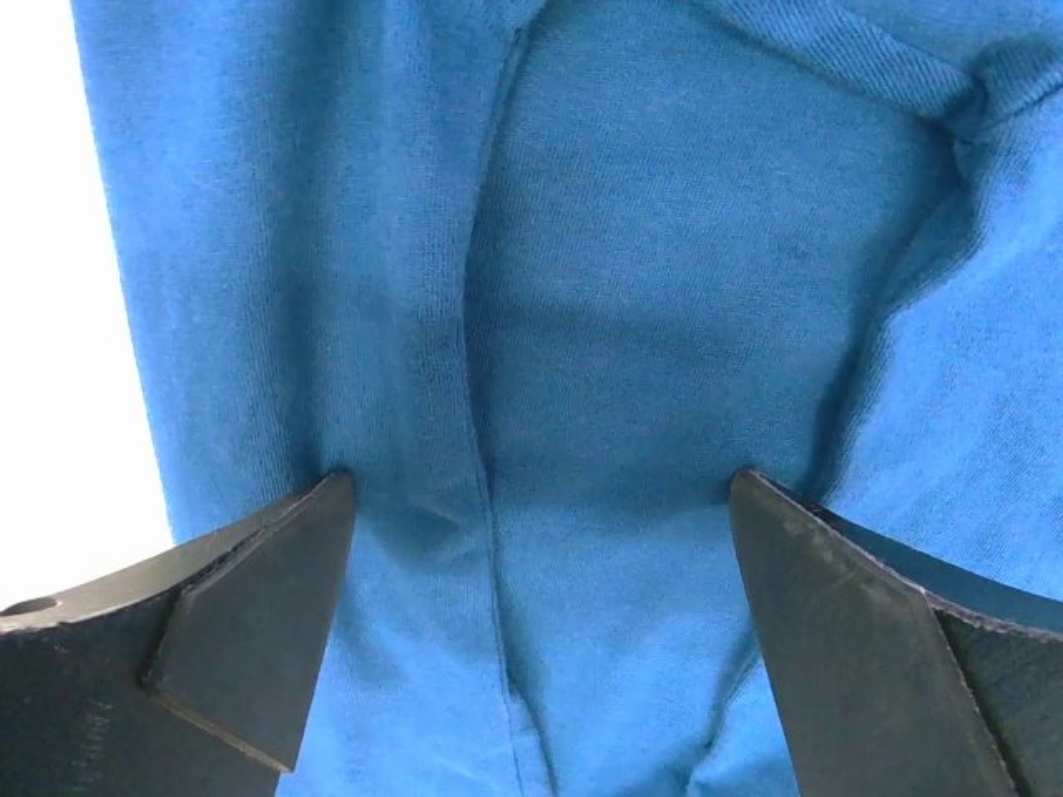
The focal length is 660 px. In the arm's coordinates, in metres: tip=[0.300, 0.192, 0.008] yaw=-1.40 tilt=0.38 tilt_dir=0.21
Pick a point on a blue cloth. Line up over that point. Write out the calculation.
Blue cloth: at (665, 249)
Going straight down, the gripper lands at: (538, 487)
Offset right in the image ≈ 0.024 m
Offset up in the image ≈ 0.056 m
Image right, in the arm's axes = (cos(yaw), sin(yaw)) = (cos(-1.40), sin(-1.40)) = (0.170, -0.985)
Image up, in the arm's axes = (-sin(yaw), cos(yaw)) = (0.985, 0.170)
Move = offset right × image right + offset up × image up = 0.024 × (0.170, -0.985) + 0.056 × (0.985, 0.170) = (0.059, -0.014) m
Goal = tip + move = (0.300, 0.192) + (0.059, -0.014) = (0.359, 0.178) m
Distance to move = √(0.059² + (-0.014)²) = 0.061 m
Lined up to begin with (within 0.02 m)? 0.061 ≥ 0.02, so no
